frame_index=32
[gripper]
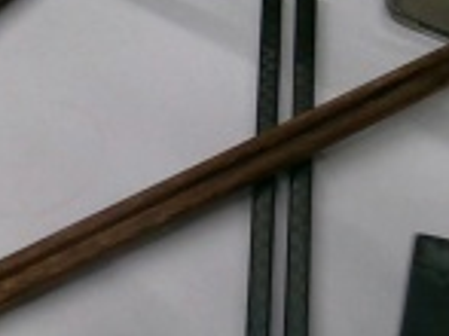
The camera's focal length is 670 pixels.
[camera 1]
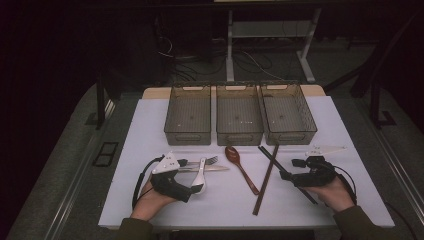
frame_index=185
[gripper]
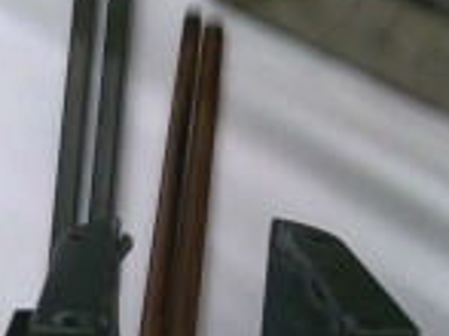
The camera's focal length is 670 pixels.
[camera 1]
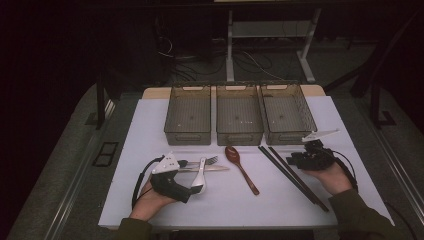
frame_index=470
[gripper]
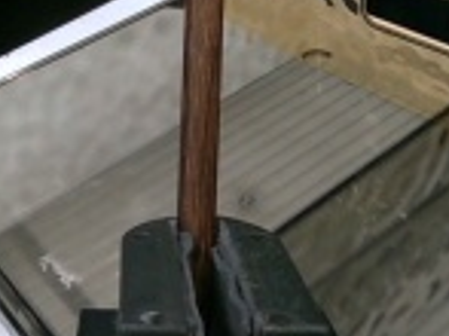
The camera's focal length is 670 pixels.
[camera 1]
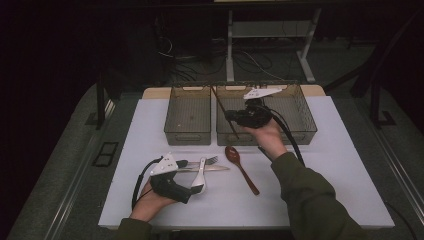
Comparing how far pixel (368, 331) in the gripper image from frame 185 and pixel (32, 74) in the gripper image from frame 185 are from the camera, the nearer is pixel (368, 331) in the gripper image from frame 185.
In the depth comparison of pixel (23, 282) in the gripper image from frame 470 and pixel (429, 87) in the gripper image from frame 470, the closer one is pixel (23, 282) in the gripper image from frame 470.
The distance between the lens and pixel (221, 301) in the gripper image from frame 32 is 5.7 in.
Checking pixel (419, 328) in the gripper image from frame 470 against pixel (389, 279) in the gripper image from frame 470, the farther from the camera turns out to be pixel (419, 328) in the gripper image from frame 470.
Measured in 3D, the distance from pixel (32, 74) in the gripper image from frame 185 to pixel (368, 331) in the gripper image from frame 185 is 4.8 in.
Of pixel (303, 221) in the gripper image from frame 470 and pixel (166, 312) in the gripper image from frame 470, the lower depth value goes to pixel (166, 312) in the gripper image from frame 470.
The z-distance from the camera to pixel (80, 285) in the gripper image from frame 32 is 5.9 in.
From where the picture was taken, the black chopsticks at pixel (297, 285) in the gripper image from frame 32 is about 5.7 in away.
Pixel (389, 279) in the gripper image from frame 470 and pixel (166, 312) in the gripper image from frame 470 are 6.8 in apart.
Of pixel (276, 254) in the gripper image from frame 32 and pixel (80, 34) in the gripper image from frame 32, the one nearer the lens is pixel (276, 254) in the gripper image from frame 32.
